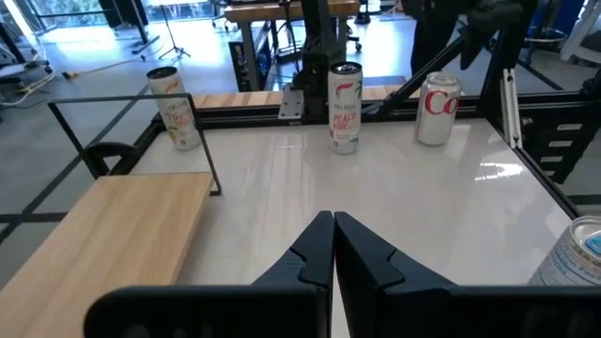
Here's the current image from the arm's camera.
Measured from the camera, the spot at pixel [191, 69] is 3220 millimetres away.
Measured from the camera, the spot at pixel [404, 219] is 450 millimetres away.
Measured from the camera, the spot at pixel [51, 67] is 3422 millimetres away.
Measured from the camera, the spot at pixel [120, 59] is 3524 millimetres away.
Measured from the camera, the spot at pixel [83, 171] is 2026 millimetres away.
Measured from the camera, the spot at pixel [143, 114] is 2573 millimetres away.
